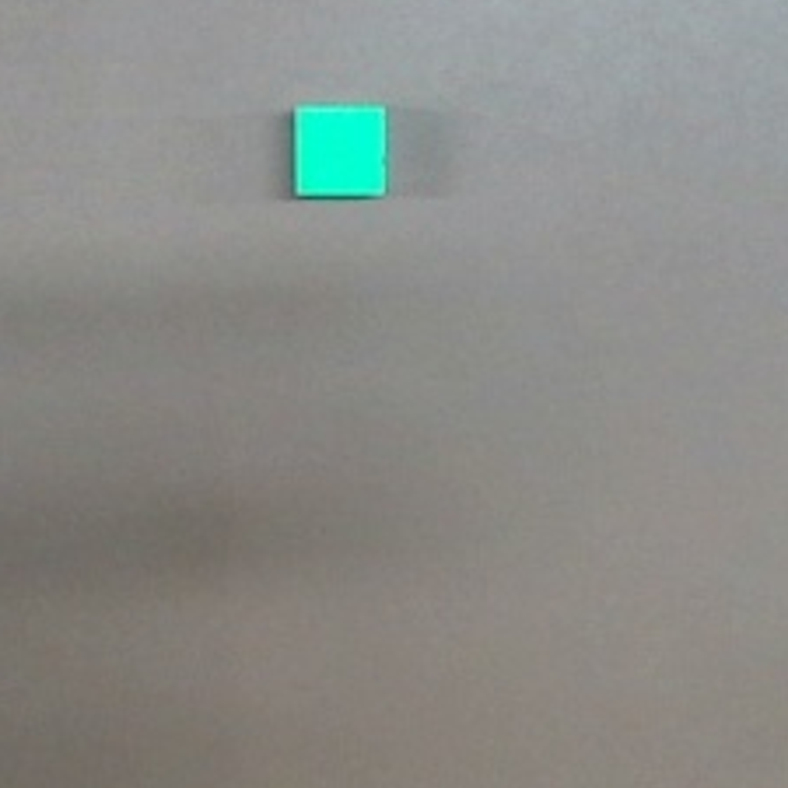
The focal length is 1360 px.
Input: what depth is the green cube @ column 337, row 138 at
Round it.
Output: Around 55 centimeters.
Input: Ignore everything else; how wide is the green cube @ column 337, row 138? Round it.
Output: 4 centimeters wide.
